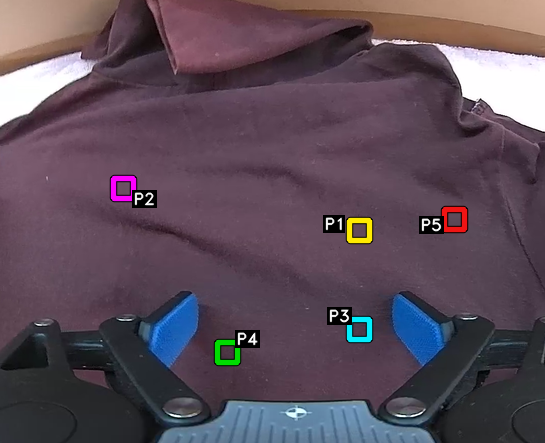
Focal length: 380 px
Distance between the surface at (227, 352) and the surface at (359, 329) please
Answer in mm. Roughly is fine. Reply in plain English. Looks like 54 mm.
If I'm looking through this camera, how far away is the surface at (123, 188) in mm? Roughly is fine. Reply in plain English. The depth is 192 mm.
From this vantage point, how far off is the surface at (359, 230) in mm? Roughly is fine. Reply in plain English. I'd estimate 165 mm.
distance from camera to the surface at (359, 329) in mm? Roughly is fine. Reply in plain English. Roughly 145 mm.
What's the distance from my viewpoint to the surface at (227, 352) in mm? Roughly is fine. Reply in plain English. 148 mm.
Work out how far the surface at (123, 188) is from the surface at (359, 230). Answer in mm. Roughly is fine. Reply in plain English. ~124 mm
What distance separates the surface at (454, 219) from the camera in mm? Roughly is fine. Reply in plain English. 158 mm or so.
